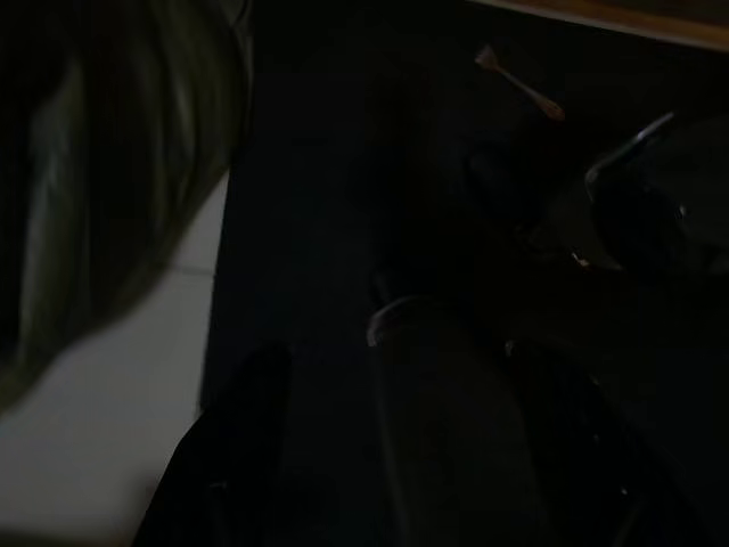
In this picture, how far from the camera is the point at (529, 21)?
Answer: 61.0 centimetres
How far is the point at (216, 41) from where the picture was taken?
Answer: 50.8 centimetres
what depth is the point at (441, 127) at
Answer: 61.7 centimetres
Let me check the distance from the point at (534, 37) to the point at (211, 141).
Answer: 44.0 centimetres
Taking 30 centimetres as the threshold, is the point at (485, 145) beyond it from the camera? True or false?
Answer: true
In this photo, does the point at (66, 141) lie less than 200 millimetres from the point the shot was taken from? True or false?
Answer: false
